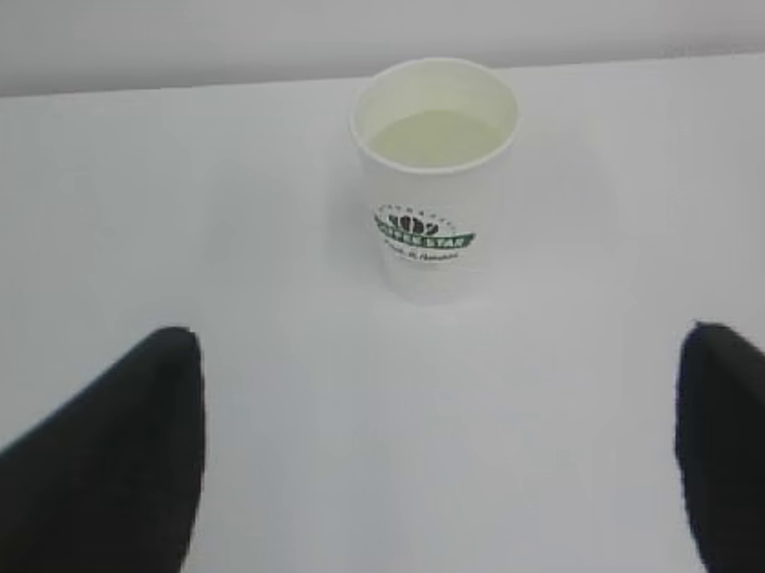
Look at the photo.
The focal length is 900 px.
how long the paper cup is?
Probably 12.9 cm.
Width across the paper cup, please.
Around 6.6 cm, I'd say.
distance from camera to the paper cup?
It's roughly 40.5 cm from the lens.
